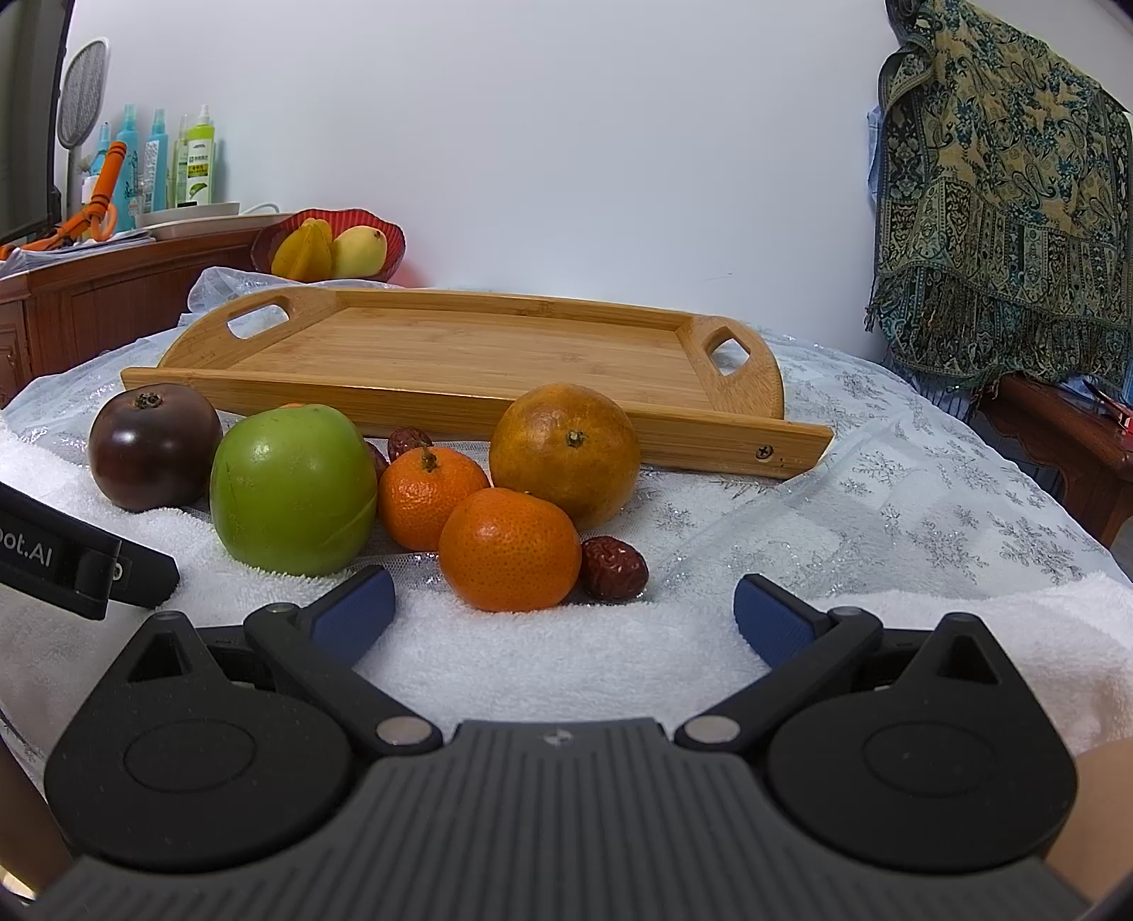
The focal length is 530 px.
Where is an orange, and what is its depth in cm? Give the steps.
Location: (509, 548)
Edges: (439, 549), (580, 549)
Size in the image = 580 − 439 = 141 px
Physical size ≈ 4.1 cm
Depth = focal length × physical size ÷ size in the image = 530 × 4.1 ÷ 141 = 15.4 cm
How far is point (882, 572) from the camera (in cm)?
17.7
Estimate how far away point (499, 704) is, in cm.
11.1
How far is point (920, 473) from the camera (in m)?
0.25
